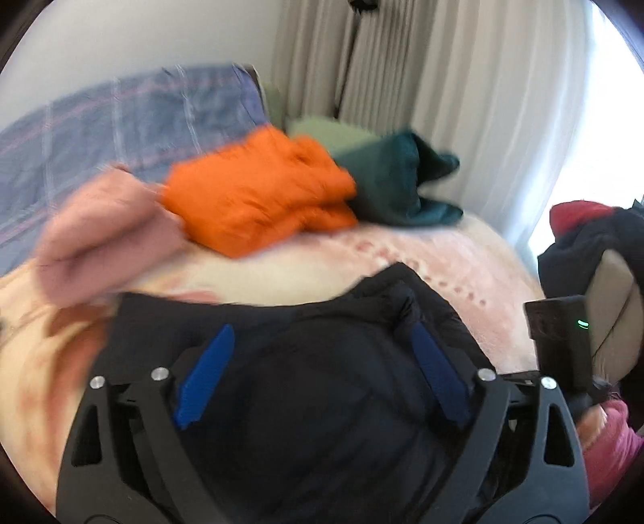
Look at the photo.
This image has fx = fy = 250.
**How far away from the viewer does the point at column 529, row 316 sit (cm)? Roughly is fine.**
18 cm

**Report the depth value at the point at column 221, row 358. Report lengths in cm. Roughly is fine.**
10 cm

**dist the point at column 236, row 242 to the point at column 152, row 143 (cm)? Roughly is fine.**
74 cm

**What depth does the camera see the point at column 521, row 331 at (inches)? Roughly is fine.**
10 in

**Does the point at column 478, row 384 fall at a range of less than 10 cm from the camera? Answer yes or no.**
Yes

